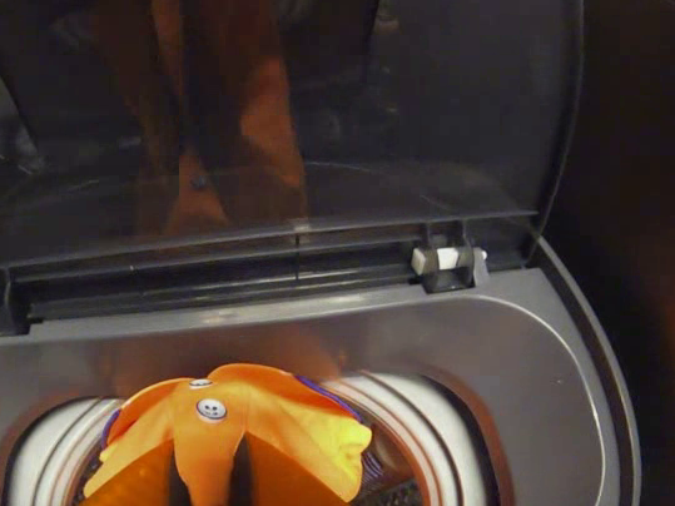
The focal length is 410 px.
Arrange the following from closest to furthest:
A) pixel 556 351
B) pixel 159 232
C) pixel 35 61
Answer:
pixel 35 61, pixel 159 232, pixel 556 351

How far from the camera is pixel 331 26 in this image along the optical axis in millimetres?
131

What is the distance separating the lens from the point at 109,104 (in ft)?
0.41

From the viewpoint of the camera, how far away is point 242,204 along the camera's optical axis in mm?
168

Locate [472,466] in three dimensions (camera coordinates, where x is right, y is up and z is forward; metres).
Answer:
(0.091, -0.136, 0.204)

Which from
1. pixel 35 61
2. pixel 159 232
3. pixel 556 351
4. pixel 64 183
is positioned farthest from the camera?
pixel 556 351

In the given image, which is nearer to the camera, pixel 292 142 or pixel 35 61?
pixel 35 61

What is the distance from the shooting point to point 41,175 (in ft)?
0.43

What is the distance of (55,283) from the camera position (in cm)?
15.9

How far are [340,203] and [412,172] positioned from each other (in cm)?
3.8

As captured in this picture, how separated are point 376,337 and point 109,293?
0.430 ft

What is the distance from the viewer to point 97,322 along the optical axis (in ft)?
0.51

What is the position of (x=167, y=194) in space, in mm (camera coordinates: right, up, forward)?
(-68, 28, 156)

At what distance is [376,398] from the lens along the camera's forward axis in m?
0.22

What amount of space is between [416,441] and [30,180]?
252mm

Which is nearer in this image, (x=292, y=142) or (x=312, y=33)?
(x=312, y=33)

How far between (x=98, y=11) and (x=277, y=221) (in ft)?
0.40

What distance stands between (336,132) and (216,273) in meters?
0.09

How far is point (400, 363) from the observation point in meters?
0.22

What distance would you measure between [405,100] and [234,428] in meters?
0.16

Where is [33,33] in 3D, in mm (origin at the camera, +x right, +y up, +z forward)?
(-95, 94, 94)

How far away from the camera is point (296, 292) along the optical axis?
0.605 ft

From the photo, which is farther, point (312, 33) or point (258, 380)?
point (258, 380)
